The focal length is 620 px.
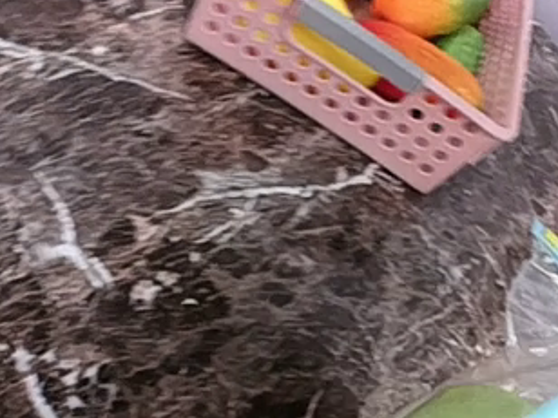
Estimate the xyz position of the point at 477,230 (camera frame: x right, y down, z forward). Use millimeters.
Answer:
(138, 13, 419)

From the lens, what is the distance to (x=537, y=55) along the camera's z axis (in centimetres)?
63.7

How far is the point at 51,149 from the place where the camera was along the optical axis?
1.012 ft

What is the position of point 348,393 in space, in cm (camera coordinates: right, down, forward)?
(3.5, 9.3, 30.4)

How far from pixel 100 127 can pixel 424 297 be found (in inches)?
8.31

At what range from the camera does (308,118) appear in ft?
1.325

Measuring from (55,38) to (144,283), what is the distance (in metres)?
0.167

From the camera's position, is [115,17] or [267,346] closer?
[267,346]

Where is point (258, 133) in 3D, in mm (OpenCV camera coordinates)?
(-13, -46, 377)

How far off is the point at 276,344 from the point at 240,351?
2.0 centimetres

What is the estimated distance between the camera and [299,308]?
0.320 m

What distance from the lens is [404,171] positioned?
1.306 ft

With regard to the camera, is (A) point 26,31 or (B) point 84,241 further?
(A) point 26,31

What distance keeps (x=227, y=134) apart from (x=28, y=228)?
5.24 inches

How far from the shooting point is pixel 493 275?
1.318 ft

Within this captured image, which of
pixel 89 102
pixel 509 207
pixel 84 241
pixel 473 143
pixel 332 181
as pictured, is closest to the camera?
pixel 84 241

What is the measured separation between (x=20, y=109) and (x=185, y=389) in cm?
17.3

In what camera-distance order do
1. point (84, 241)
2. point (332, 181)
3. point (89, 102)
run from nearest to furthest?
1. point (84, 241)
2. point (89, 102)
3. point (332, 181)

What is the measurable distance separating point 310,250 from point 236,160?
0.222 feet

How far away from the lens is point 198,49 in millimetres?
395

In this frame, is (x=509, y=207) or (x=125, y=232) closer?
(x=125, y=232)

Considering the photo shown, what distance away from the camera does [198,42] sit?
0.389m

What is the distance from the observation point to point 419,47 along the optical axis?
40.0cm
